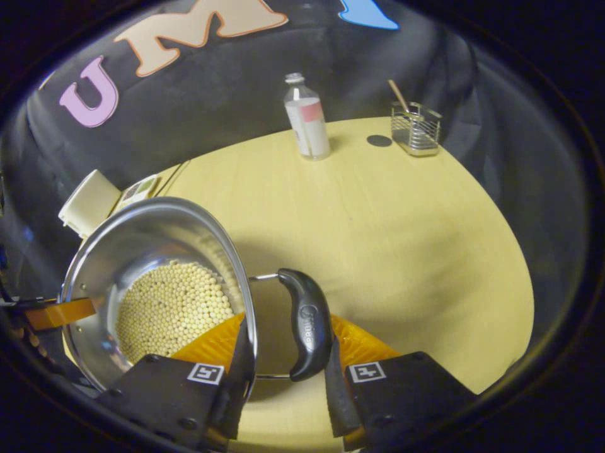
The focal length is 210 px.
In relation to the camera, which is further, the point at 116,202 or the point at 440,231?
the point at 116,202

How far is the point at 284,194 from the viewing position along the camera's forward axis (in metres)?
0.329

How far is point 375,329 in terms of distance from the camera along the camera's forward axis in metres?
0.179

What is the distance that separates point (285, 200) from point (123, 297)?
30.2 centimetres

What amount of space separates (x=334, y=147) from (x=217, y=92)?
1.041 ft

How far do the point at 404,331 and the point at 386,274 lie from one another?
81mm

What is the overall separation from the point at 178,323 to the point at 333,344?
0.161 m

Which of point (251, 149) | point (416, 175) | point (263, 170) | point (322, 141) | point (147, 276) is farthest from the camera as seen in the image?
point (251, 149)

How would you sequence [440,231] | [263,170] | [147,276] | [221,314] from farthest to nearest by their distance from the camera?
[263,170] → [440,231] → [147,276] → [221,314]

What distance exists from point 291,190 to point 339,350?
287mm

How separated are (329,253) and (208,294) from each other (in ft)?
0.494

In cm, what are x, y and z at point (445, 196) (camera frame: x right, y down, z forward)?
(22.9, -5.5, 25.9)

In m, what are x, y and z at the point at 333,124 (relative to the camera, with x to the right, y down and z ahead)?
(0.084, -0.297, 0.455)

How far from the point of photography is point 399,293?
19.7 centimetres

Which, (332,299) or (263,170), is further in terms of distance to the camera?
(263,170)

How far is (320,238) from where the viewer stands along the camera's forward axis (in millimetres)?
264

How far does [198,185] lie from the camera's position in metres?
0.409

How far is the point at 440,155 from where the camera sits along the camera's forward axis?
0.316 meters

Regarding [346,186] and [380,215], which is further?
[346,186]

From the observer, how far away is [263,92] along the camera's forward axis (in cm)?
37.2

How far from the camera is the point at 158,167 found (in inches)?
19.25

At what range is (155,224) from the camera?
0.177 meters

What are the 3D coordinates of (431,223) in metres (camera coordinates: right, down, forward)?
(0.180, -0.007, 0.240)
